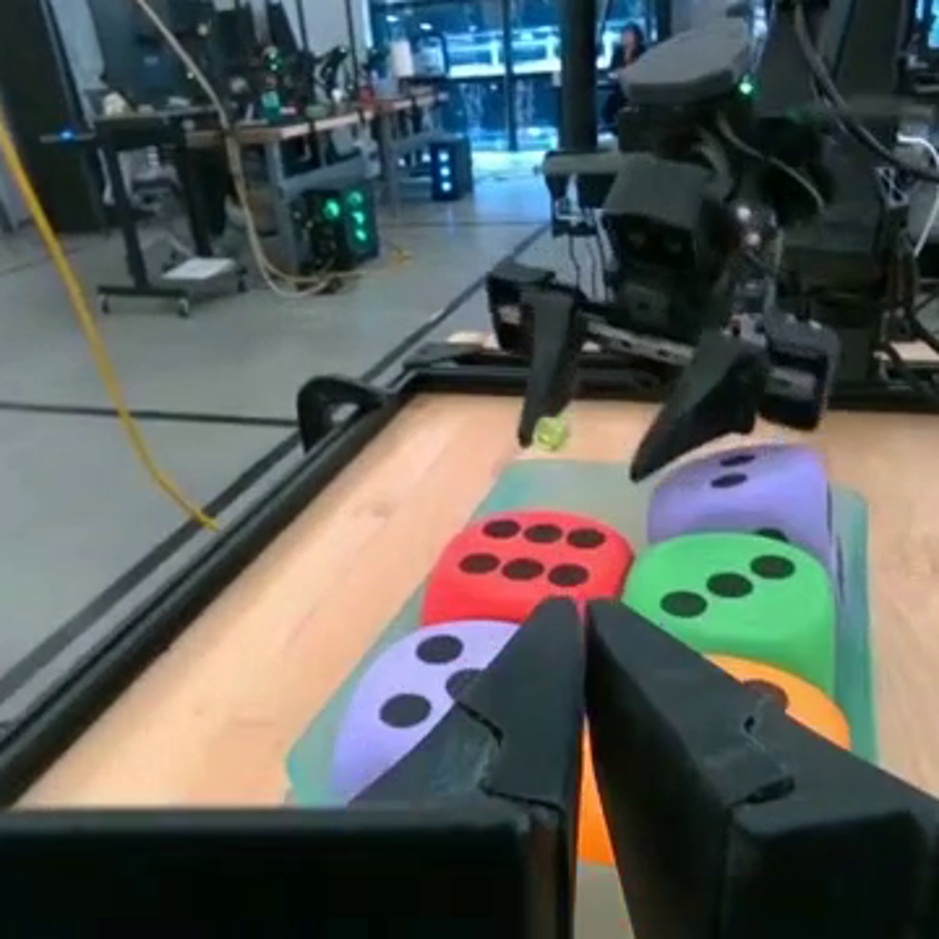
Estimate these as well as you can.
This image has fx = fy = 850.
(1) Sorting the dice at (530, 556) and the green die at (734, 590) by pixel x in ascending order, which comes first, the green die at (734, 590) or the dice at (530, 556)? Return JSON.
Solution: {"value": "the dice"}
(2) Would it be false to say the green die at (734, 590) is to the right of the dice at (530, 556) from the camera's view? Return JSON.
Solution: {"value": "no"}
